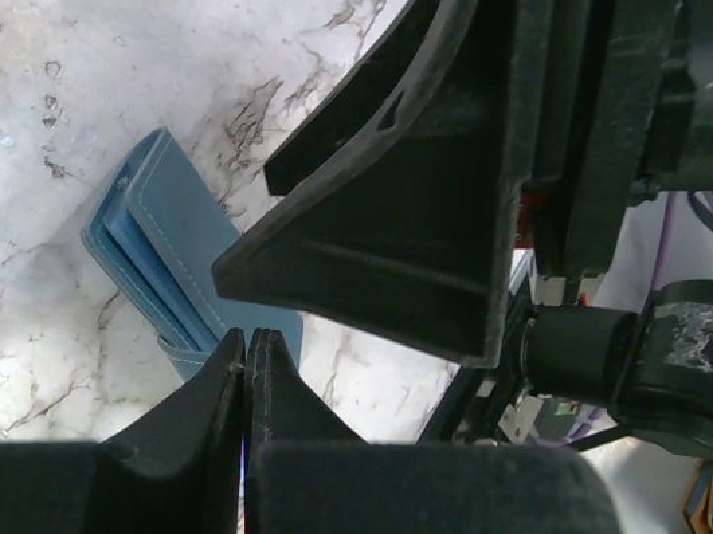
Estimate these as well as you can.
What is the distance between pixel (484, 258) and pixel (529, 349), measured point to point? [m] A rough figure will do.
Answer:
0.27 metres
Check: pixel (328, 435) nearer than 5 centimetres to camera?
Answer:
no
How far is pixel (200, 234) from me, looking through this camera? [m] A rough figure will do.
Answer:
0.20 metres
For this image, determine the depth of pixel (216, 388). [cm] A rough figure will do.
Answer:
10 centimetres
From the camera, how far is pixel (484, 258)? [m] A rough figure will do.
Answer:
0.14 metres
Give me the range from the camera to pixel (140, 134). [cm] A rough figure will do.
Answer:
22 centimetres
